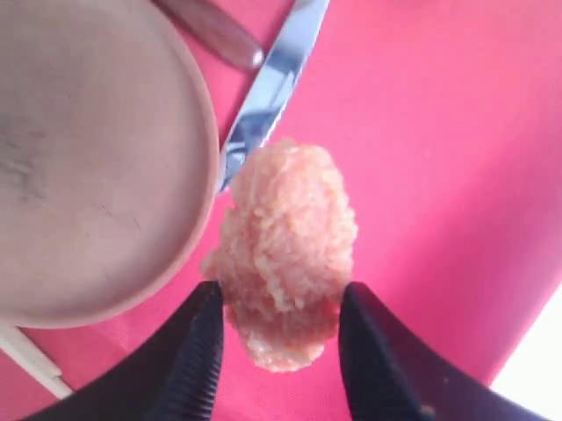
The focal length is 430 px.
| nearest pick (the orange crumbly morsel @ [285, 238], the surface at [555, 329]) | the orange crumbly morsel @ [285, 238] |
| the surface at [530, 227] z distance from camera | 19.4 cm |
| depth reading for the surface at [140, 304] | 20.3 cm |
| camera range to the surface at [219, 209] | 19.3 cm |
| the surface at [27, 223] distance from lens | 18.7 cm |
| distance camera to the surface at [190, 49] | 18.0 cm |
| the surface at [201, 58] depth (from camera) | 18.1 cm |
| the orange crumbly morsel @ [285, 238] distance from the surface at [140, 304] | 12.6 cm |
